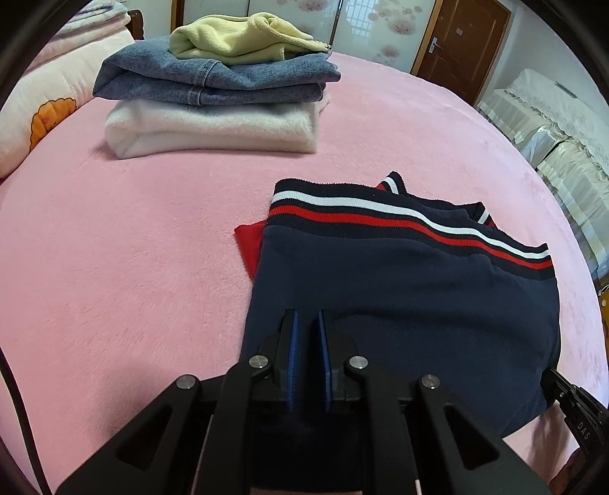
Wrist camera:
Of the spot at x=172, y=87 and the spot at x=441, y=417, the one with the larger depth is the spot at x=172, y=87.
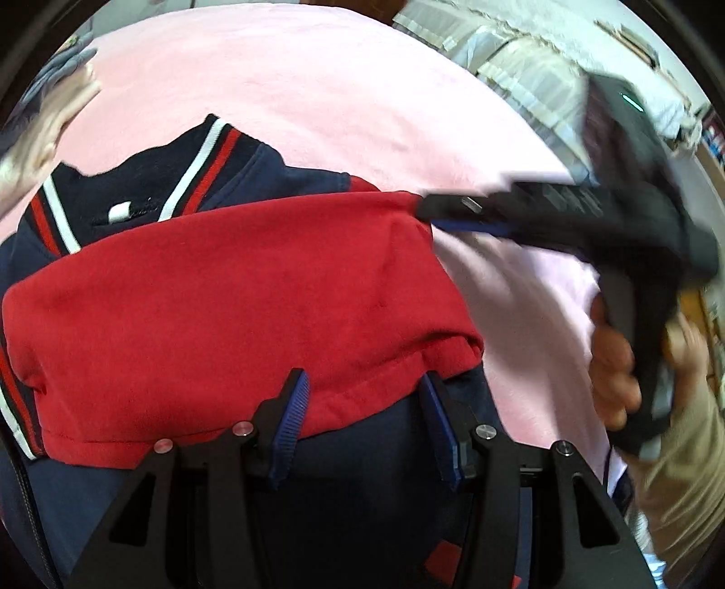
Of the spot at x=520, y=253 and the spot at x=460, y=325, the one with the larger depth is the spot at x=520, y=253.
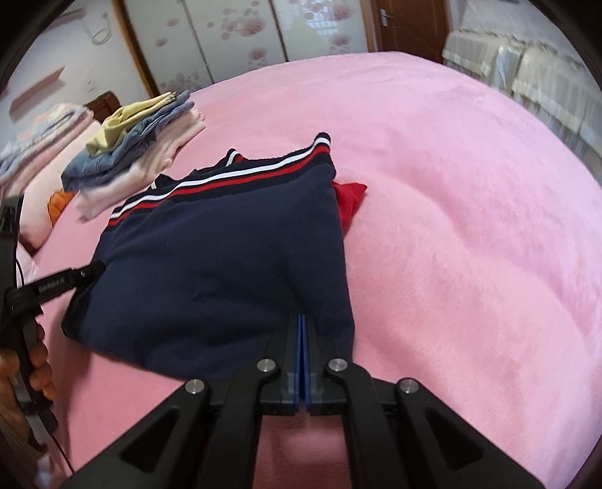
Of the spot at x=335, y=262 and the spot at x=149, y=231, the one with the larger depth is the spot at x=149, y=231.
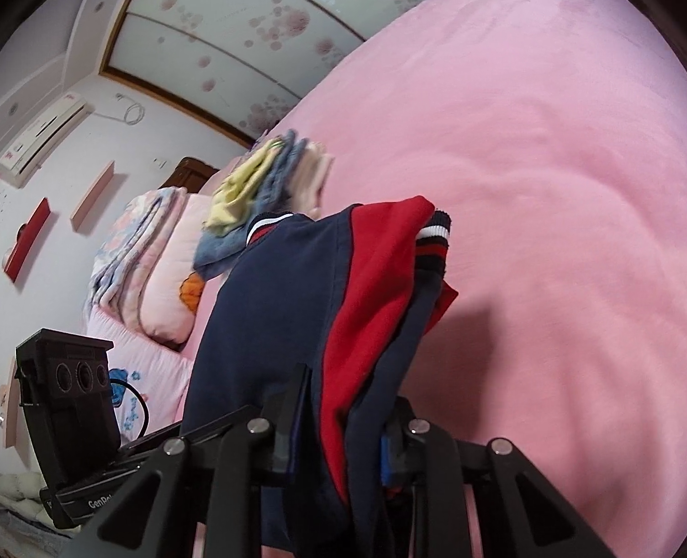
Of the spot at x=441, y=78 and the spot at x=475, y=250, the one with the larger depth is the spot at x=441, y=78.
